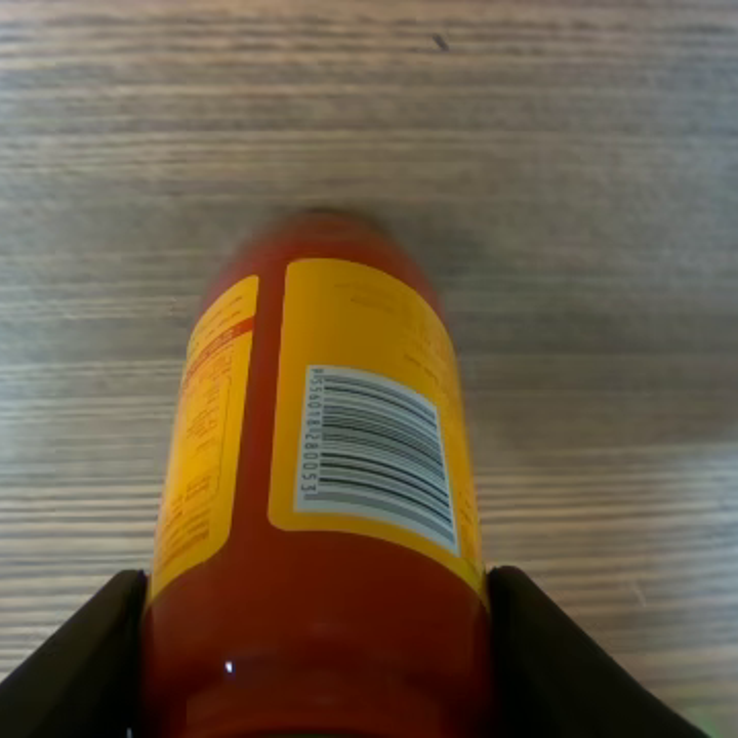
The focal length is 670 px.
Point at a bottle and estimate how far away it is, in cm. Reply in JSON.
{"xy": [314, 636], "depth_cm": 6.9}
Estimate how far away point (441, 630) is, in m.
0.07
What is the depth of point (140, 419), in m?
0.21
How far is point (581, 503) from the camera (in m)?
0.23
